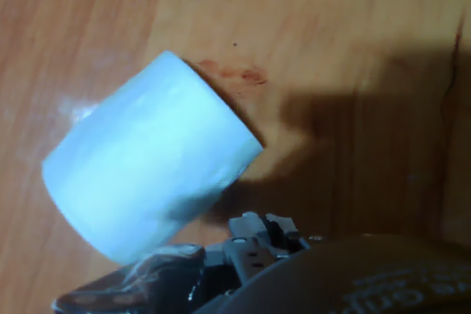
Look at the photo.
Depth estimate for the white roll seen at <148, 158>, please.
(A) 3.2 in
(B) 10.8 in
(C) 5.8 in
B

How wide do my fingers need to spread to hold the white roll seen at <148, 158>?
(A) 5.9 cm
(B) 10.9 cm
B

